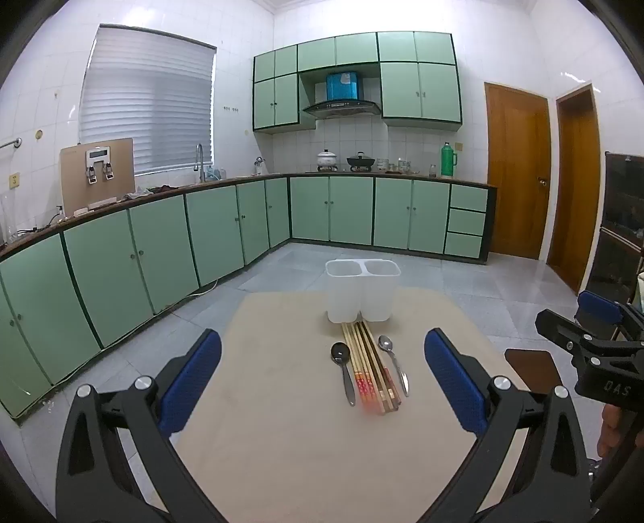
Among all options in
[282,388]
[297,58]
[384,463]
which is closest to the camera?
[384,463]

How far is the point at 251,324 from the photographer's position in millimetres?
522

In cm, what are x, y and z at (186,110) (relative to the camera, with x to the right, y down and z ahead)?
(-126.9, -141.4, 169.6)

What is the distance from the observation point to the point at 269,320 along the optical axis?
0.538 meters

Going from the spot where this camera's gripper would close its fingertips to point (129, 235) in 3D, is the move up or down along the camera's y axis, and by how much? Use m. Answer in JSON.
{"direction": "up", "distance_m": 0.187}

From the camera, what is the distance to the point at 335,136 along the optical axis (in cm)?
273.6

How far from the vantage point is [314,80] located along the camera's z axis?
2389 millimetres

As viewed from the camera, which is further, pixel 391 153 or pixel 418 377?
pixel 391 153

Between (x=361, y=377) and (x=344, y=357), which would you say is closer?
(x=361, y=377)

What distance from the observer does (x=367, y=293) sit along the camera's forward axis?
1.647 ft

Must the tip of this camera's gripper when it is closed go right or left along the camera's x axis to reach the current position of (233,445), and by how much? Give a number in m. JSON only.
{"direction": "left", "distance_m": 0.120}

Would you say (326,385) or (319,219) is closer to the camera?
(326,385)

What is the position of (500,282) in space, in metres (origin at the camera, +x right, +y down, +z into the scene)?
(1.529, 0.168, 1.739)

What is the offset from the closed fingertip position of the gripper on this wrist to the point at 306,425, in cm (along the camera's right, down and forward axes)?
(-2.3, 19.1, 16.1)

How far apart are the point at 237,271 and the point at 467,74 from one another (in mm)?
3274

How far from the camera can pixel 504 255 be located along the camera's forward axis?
2354 millimetres

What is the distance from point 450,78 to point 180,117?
2541 millimetres

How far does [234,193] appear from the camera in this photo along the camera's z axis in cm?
181.2

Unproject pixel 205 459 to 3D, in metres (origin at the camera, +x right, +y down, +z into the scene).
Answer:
(-0.156, 0.257, 0.219)

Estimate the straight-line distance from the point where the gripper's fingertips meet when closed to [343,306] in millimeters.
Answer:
380

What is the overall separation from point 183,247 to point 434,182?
6.924 feet

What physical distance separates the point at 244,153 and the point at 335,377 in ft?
9.261

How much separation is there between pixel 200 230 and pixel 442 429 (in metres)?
1.730

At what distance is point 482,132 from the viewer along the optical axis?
204.8 cm

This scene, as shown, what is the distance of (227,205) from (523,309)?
2.352 m

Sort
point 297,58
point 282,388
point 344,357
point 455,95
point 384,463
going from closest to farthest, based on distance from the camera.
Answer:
1. point 384,463
2. point 282,388
3. point 344,357
4. point 455,95
5. point 297,58

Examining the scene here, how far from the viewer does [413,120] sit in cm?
202.3
